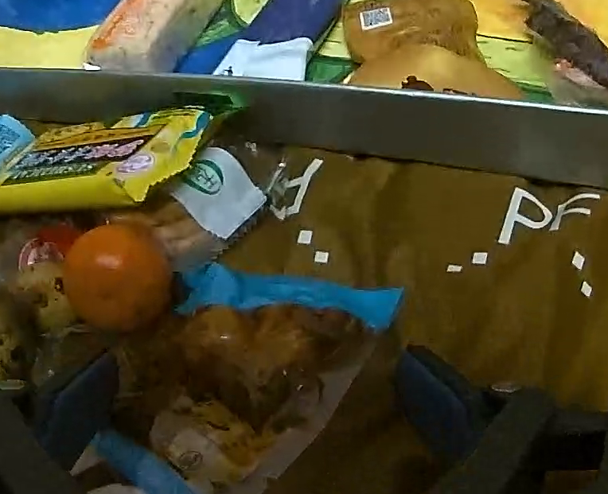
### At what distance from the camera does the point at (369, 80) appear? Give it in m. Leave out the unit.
0.203

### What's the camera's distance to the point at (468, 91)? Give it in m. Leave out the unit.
0.195

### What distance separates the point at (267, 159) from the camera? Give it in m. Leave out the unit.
0.212

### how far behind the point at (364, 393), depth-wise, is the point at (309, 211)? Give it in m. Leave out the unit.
0.056

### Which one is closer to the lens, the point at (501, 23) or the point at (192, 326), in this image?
point at (192, 326)

